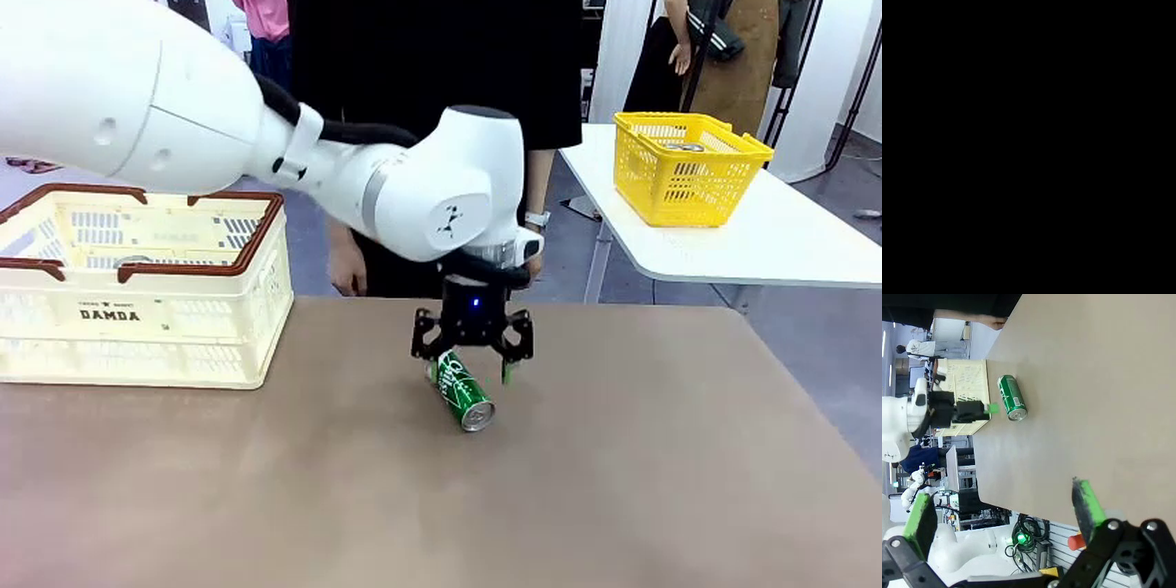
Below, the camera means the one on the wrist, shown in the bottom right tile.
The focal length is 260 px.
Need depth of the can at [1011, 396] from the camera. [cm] 67.1 centimeters.
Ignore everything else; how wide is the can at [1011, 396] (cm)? That'd be about 5.1 centimeters.
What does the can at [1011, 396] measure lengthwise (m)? 0.130 meters or so.
